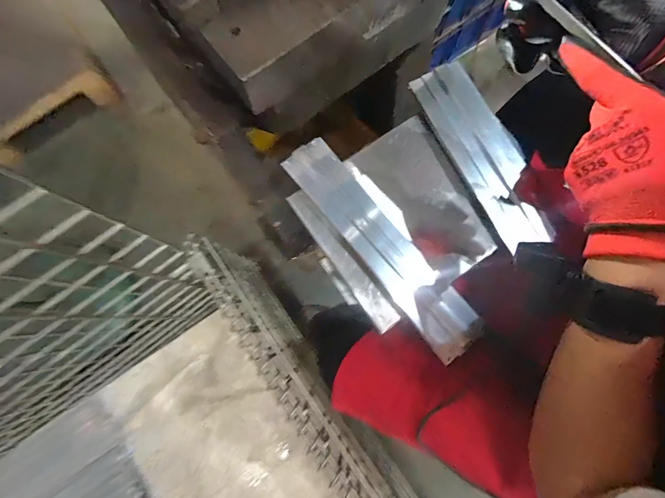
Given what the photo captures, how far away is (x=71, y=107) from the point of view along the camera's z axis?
0.979 m

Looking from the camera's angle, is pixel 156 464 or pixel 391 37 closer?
pixel 391 37

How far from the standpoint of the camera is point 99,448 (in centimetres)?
70.3

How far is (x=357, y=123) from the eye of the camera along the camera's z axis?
2.756 feet

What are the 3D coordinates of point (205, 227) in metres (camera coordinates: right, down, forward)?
(-0.378, -0.065, 0.962)

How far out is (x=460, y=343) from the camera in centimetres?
39.5

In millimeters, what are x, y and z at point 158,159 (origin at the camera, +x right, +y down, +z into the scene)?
(-538, -277, 995)

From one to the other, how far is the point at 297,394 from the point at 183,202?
728 mm

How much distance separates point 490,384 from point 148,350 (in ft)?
2.397

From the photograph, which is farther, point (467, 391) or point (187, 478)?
point (187, 478)

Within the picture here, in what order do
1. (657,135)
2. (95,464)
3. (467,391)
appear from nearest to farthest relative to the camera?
(657,135), (467,391), (95,464)

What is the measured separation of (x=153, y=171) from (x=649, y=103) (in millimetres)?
1103

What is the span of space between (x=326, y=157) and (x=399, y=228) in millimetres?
140

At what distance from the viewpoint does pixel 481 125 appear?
0.452m

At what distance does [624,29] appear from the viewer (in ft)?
0.800

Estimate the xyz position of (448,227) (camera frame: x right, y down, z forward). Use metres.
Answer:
(0.158, -0.030, 0.439)

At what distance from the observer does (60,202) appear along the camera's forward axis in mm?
809

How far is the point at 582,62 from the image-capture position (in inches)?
8.79

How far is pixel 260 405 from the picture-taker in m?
0.797

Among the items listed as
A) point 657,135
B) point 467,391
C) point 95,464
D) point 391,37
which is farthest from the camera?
point 95,464

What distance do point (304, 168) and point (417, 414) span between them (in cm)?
34.7

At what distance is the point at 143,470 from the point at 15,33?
4.347ft

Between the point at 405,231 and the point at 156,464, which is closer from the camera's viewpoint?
the point at 405,231
